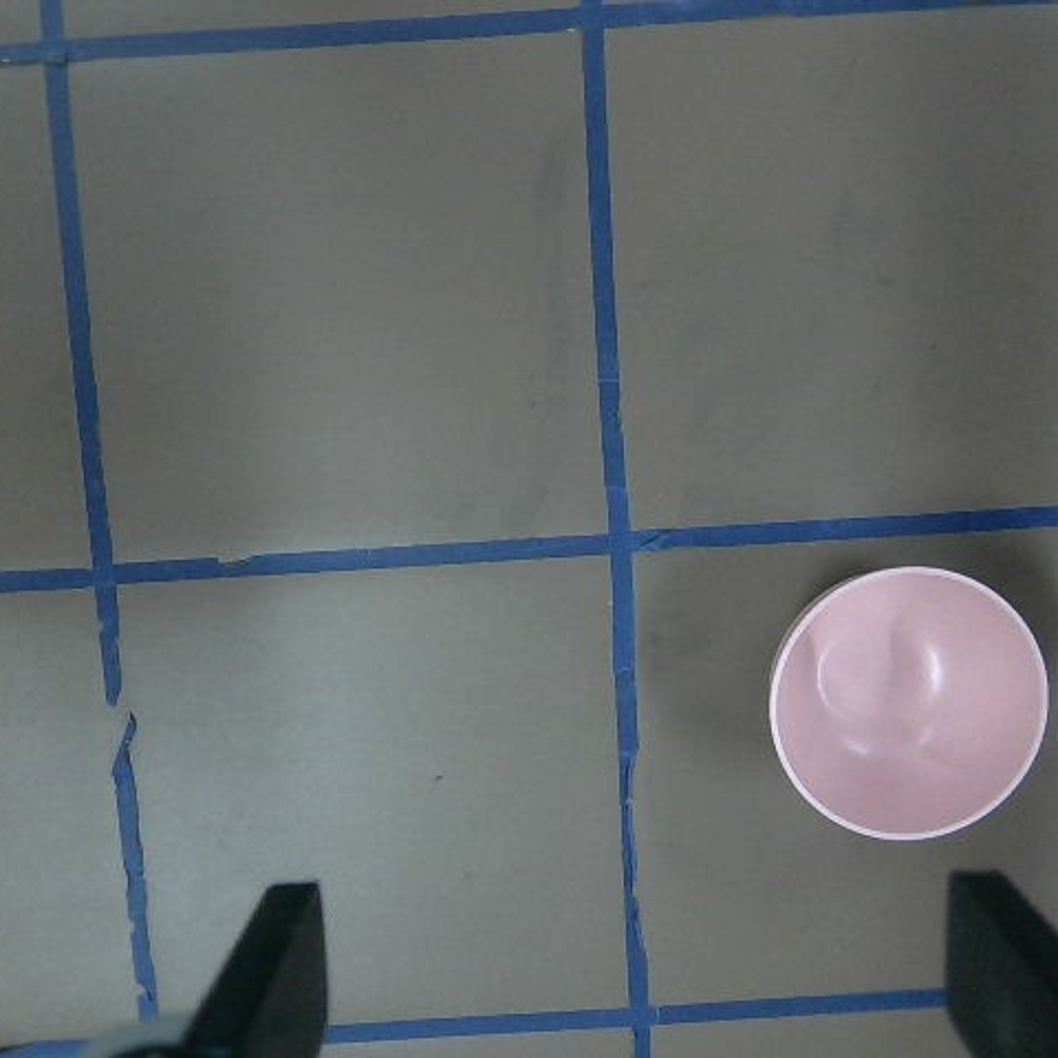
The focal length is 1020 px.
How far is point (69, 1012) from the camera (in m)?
0.502
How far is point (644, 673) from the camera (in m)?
0.486
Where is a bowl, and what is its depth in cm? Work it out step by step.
Position in the image: (909, 688)
Endpoints: (908, 567), (908, 838)
Span in the image = 838 - 567 = 271 px
True span ~ 11.9 cm
Depth = focal length * true span / span in the image = 1020 * 11.9 / 271 = 44.8 cm
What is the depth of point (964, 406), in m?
0.474
